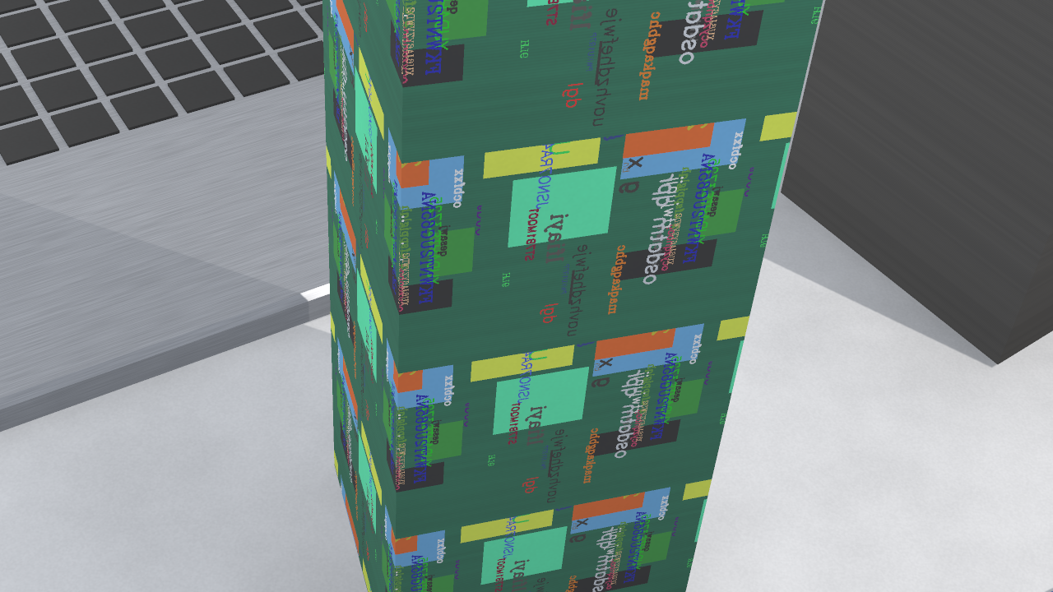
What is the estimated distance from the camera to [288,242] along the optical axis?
1.507 feet

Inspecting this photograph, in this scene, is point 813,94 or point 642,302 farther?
point 813,94

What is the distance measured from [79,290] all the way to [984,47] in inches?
9.90

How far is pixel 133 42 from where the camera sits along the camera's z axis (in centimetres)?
52.3

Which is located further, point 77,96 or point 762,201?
point 77,96

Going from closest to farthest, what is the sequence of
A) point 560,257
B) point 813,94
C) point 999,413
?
point 560,257, point 999,413, point 813,94

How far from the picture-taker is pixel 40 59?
51.1 cm

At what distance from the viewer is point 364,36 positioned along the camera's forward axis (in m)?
0.276

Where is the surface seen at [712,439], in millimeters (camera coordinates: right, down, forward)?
(39, 30, 337)

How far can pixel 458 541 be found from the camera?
0.337 meters

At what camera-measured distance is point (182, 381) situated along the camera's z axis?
434 millimetres

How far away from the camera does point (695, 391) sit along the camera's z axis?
32.4cm

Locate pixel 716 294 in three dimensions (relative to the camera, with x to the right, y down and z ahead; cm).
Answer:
(3.6, 0.0, 30.5)

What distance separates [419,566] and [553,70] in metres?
0.128

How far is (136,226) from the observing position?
460mm

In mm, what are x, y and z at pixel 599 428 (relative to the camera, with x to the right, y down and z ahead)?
(15, 27, 324)

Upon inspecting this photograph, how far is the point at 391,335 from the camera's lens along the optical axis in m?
0.296

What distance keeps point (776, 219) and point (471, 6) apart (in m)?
0.272

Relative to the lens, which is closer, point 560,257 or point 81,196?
point 560,257

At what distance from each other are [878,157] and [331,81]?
201mm

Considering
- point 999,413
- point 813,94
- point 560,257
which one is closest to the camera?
point 560,257

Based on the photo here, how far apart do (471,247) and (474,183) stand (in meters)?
0.014
